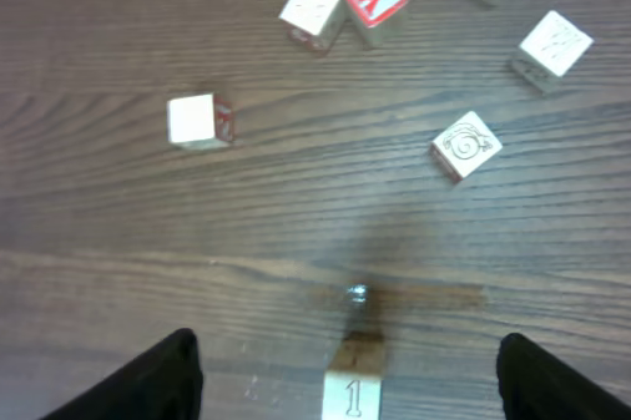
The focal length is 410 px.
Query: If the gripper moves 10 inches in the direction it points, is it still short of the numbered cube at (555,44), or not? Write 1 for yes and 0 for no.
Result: 0
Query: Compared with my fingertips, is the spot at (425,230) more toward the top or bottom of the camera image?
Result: top
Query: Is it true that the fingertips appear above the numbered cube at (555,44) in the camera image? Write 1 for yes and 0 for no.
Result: 0
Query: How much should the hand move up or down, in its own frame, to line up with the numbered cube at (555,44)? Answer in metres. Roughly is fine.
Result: 0.06 up
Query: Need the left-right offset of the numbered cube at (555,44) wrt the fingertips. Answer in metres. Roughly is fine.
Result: 0.11 to the right
